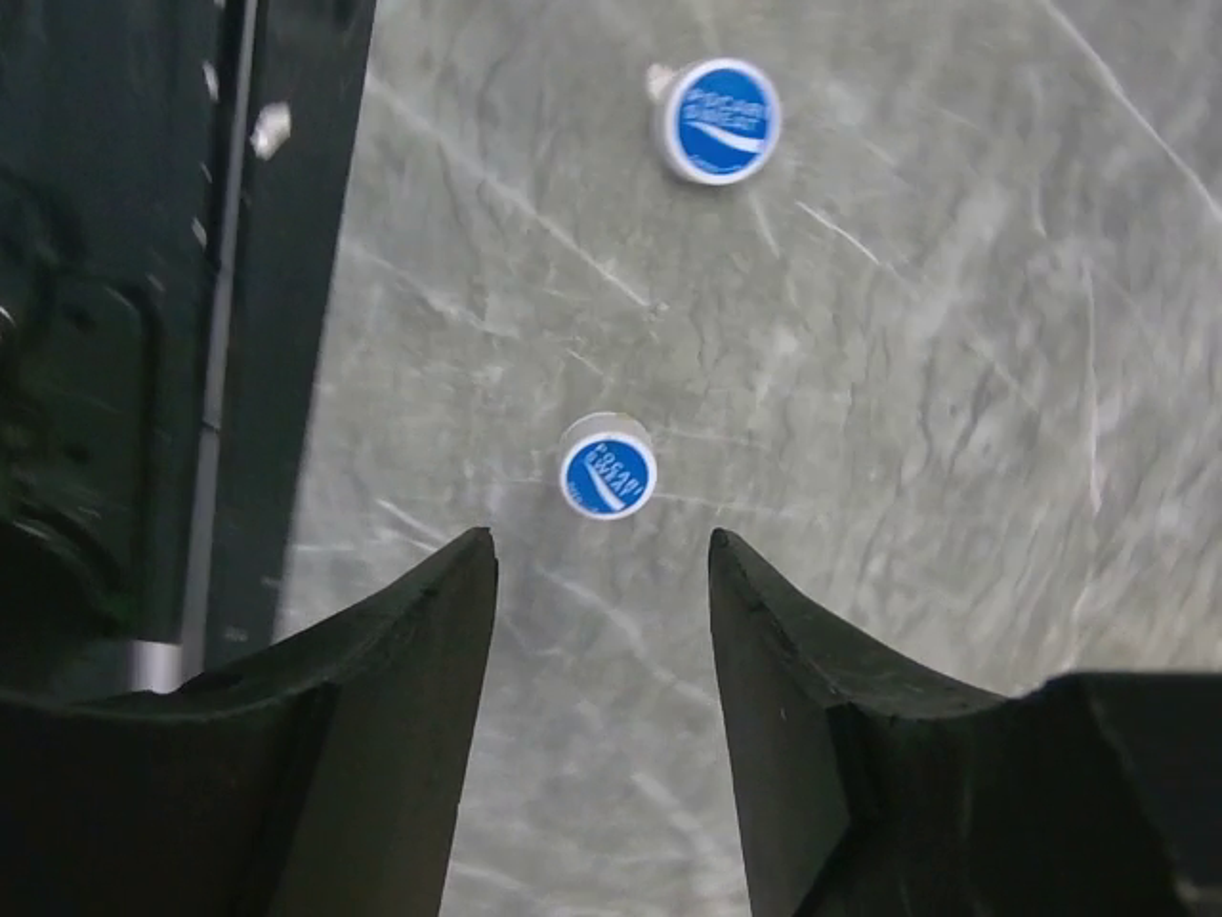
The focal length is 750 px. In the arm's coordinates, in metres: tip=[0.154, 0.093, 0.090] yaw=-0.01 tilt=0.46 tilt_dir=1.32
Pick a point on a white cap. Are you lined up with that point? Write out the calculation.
White cap: pixel (608, 467)
Going straight down, the gripper lands at: (575, 397)
Offset right in the image ≈ 0.008 m
Offset up in the image ≈ -0.016 m
Image right, in the arm's axes = (cos(yaw), sin(yaw)) = (cos(-0.01), sin(-0.01)) = (1.000, -0.010)
Image up, in the arm's axes = (-sin(yaw), cos(yaw)) = (0.010, 1.000)
Move = offset right × image right + offset up × image up = 0.008 × (1.000, -0.010) + (-0.016) × (0.010, 1.000) = (0.008, -0.016) m
Goal = tip + move = (0.154, 0.093) + (0.008, -0.016) = (0.162, 0.077) m
Distance to move = √(0.008² + (-0.016)²) = 0.018 m
Lined up (within 0.02 m)? 0.018 < 0.02, so yes
